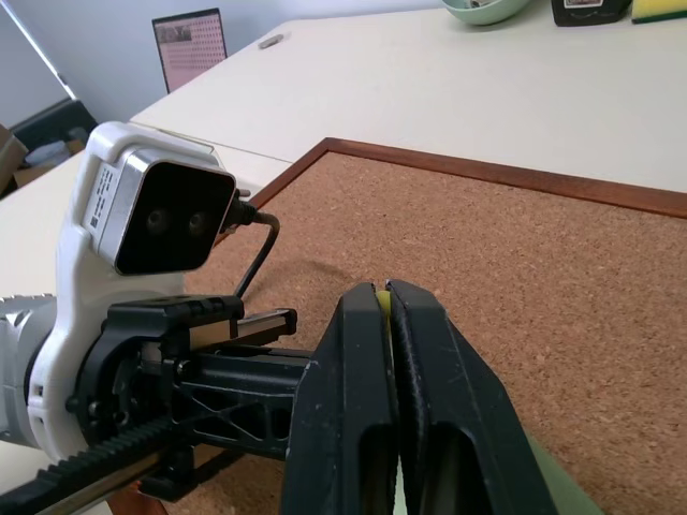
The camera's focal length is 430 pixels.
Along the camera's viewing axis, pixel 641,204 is 222 millimeters out.
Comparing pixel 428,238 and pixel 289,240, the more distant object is pixel 289,240.
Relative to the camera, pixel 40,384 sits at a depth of 129 millimeters.
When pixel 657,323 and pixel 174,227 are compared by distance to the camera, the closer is pixel 174,227.
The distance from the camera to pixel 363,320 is 74 millimeters.
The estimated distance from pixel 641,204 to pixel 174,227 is 232 millimeters.
